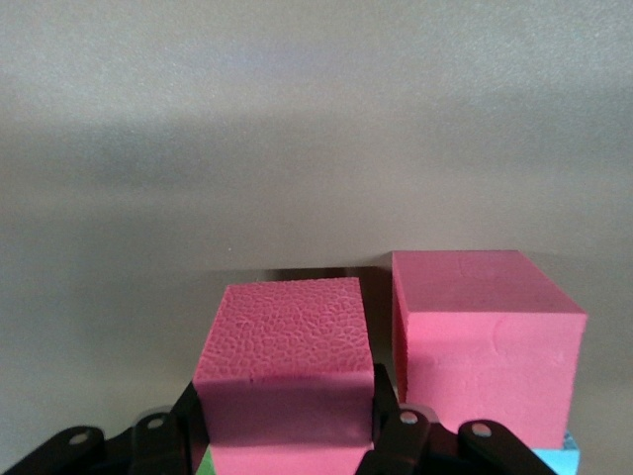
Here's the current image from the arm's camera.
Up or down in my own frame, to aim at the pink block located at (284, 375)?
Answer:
Up.
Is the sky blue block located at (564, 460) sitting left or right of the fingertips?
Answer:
Right.
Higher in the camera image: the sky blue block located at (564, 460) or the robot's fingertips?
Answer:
The robot's fingertips.
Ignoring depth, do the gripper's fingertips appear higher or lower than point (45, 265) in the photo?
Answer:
Lower.
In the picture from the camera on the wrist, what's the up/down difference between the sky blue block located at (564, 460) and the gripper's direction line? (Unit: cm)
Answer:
Down 2.5 cm.
